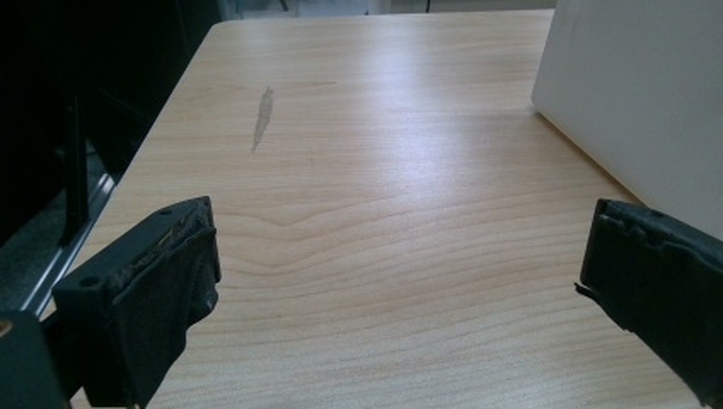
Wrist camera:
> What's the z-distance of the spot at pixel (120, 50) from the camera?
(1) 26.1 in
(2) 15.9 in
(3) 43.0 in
3
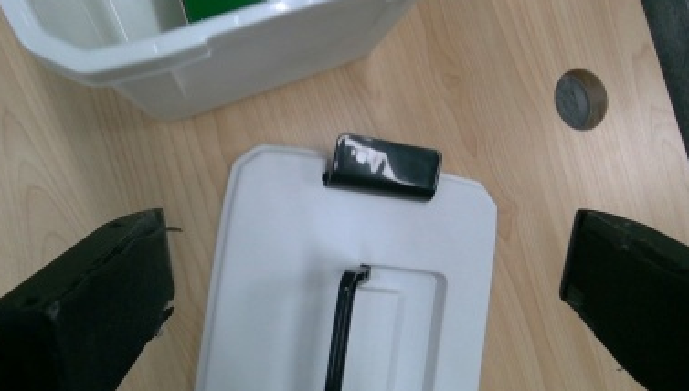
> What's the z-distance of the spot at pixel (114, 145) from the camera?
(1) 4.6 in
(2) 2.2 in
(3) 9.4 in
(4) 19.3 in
3
